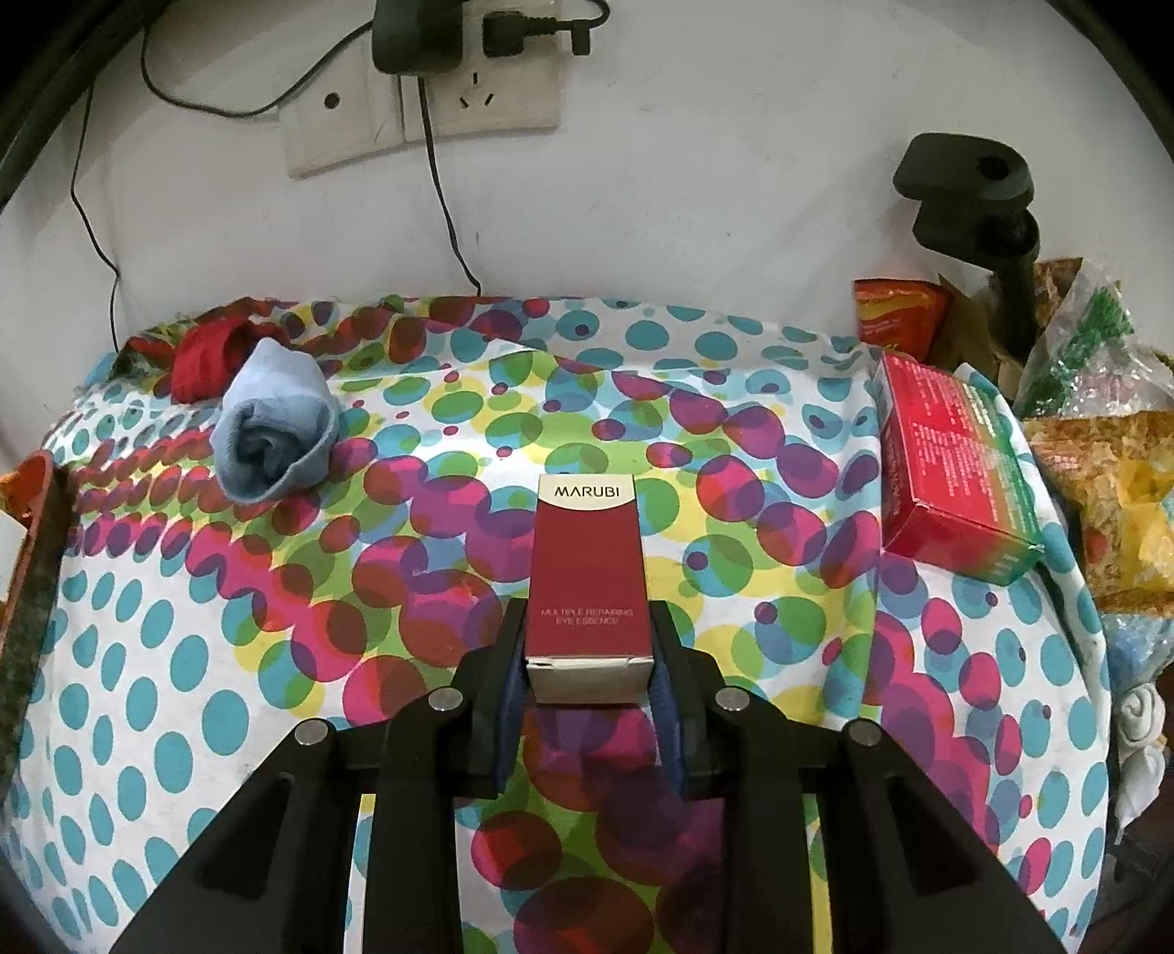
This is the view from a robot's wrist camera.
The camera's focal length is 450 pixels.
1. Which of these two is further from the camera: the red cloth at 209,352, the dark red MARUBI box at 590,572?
I'd go with the red cloth.
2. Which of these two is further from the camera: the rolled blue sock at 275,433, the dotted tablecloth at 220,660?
I'd go with the rolled blue sock.
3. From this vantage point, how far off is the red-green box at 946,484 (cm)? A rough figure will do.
About 13 cm from the camera.
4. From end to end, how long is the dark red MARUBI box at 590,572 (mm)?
It measures roughly 63 mm.
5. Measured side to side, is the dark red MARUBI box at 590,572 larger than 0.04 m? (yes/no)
no
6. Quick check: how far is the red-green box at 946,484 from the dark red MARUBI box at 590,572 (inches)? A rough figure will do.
approx 5 in
